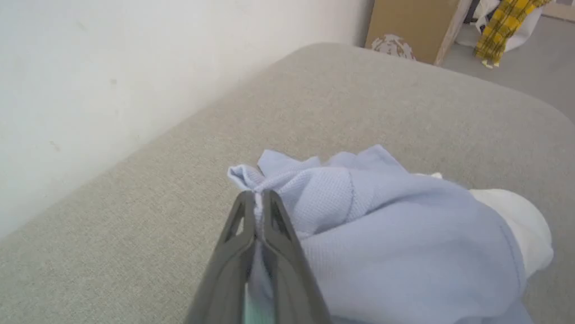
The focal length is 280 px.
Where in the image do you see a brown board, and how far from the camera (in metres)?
[415,3], 0.854 metres

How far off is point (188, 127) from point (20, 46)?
217 millimetres

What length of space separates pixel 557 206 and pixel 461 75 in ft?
0.859

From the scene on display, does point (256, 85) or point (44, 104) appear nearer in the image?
point (44, 104)

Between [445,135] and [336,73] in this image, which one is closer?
[445,135]

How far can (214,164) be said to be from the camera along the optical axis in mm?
327

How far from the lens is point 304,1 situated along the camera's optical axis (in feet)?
2.273

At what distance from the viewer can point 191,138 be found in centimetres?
37.7

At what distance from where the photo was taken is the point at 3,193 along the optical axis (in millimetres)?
343

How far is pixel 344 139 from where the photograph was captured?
35.2 cm

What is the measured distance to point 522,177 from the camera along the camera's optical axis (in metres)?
0.313

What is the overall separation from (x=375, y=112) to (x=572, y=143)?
0.244 meters

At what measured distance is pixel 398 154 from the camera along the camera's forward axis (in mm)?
334

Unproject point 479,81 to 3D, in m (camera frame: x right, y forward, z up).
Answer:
(0.305, 0.454, 0.128)

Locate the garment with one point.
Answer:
(403, 257)

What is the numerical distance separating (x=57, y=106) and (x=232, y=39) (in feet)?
1.115

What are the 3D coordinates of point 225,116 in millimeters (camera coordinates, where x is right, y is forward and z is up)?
(-94, 411, 68)

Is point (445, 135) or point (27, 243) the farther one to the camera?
point (445, 135)

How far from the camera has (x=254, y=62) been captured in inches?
25.49
